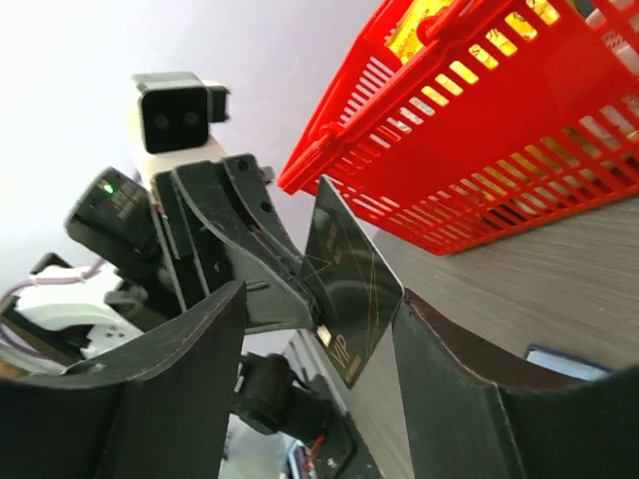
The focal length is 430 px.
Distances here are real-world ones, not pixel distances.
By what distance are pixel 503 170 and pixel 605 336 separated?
15.6 cm

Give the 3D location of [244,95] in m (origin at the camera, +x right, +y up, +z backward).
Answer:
(-0.139, 0.268, -0.793)

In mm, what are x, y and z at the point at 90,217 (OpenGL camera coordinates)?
(-157, 15, -292)

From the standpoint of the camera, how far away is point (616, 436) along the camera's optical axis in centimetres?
4.0

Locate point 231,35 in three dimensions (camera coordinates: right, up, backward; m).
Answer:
(-0.160, 0.371, -0.771)

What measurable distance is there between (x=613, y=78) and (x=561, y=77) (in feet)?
0.098

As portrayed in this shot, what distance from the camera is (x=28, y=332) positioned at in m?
0.471

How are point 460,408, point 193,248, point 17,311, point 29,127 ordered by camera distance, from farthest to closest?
1. point 29,127
2. point 17,311
3. point 193,248
4. point 460,408

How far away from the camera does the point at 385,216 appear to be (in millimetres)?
508

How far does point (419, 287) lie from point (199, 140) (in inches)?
15.45

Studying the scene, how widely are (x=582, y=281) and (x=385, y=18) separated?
1.441ft

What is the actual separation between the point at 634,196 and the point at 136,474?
425mm

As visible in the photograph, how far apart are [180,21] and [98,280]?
21.08 inches

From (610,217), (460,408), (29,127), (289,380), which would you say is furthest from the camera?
(29,127)

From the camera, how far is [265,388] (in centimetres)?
52.8

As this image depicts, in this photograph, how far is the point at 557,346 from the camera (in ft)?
1.133

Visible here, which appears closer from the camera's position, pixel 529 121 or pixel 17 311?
pixel 529 121

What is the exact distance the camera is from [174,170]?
0.239m

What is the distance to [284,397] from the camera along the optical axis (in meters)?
0.541

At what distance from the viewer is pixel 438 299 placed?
20.63 inches

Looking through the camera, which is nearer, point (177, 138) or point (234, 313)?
point (234, 313)

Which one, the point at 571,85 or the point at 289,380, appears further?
the point at 289,380

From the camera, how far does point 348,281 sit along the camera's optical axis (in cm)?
16.5
